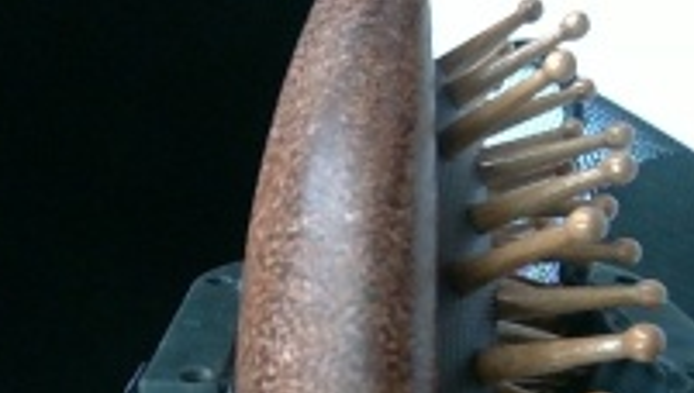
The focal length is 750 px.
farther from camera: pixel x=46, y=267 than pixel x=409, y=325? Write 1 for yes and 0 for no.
1

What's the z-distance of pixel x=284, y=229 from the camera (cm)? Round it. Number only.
7

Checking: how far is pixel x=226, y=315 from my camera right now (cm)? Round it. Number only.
9

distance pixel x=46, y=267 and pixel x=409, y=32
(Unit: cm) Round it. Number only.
129

